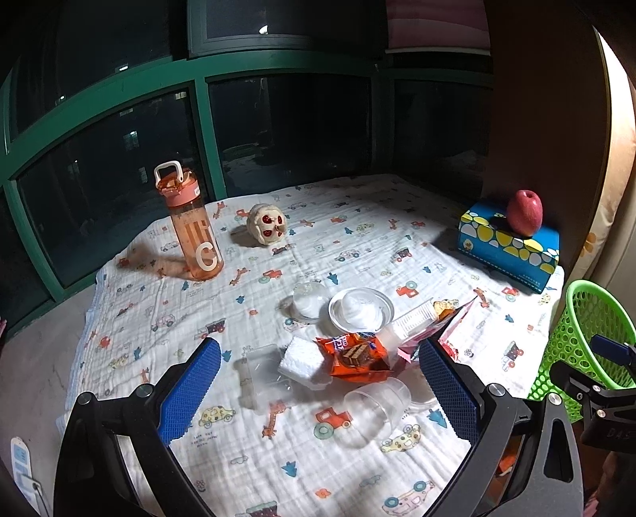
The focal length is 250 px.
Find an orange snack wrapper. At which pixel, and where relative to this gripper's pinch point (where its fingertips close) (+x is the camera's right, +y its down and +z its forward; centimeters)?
(355, 356), offset (4.1, 5.5, 11.4)

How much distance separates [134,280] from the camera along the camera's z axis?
1.514 ft

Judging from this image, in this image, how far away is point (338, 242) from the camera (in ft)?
1.697

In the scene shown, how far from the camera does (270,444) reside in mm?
213

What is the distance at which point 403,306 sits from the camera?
0.362 m

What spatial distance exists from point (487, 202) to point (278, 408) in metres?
0.585

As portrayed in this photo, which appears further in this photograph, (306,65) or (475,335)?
(306,65)

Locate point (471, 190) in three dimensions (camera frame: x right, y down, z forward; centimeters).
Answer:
(48.3, -25.2, 63.0)

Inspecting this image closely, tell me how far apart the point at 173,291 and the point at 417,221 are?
1.907ft

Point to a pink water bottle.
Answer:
(190, 234)

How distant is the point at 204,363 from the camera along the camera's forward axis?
9.4 centimetres

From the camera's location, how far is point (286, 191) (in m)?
0.714

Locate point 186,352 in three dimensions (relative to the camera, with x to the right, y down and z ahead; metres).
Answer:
(-0.197, 0.123, 0.315)

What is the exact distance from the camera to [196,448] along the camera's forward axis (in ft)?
0.661

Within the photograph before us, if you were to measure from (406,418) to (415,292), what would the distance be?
213 mm

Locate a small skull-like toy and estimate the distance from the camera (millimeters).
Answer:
(267, 222), 490 millimeters

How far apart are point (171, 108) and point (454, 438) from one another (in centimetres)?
81.0

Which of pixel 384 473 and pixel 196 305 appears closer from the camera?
pixel 384 473

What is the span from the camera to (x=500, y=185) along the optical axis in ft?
1.444

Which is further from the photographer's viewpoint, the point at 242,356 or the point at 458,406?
the point at 242,356

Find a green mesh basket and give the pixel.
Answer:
[580,350]
